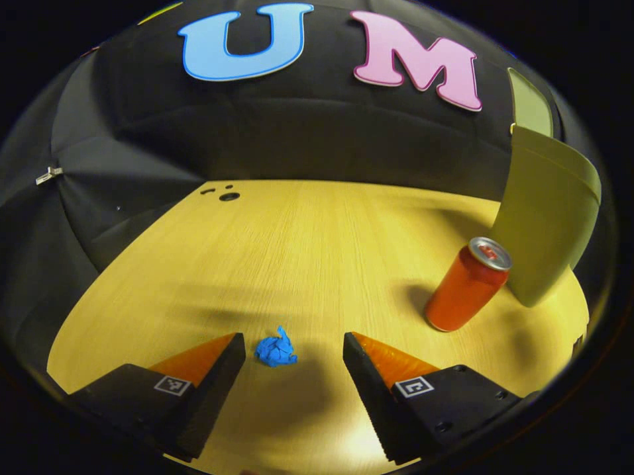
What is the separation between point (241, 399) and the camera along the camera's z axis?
0.12 meters

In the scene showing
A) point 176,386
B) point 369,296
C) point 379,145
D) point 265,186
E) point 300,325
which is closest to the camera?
point 176,386

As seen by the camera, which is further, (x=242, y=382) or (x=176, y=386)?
(x=242, y=382)

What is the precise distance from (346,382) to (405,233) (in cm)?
30.6

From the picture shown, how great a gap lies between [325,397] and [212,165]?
0.60m

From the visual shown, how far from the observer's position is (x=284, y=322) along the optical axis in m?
0.20

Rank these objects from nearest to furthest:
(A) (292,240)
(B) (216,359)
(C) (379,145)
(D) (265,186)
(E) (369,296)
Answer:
1. (B) (216,359)
2. (E) (369,296)
3. (A) (292,240)
4. (C) (379,145)
5. (D) (265,186)

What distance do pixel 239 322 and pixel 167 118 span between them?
0.56 metres

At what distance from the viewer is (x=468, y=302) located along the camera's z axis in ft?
0.54

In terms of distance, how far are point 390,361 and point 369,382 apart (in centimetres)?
2.2

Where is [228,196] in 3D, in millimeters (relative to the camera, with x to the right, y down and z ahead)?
(-214, -117, 475)

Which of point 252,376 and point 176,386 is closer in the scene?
point 176,386

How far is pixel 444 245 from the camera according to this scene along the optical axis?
0.35m

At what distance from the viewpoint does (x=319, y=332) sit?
197 millimetres

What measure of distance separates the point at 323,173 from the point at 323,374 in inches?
19.60

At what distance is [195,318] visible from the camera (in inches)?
7.51

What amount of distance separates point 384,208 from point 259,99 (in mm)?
397

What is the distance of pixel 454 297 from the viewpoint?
179 mm

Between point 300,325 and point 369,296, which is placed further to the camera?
point 369,296

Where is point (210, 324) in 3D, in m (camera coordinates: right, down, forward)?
(-0.112, 0.106, 0.188)

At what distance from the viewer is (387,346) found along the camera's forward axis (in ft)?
0.39

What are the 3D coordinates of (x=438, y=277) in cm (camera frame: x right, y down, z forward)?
(18.3, 6.5, 27.6)

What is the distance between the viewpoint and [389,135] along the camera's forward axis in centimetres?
43.8
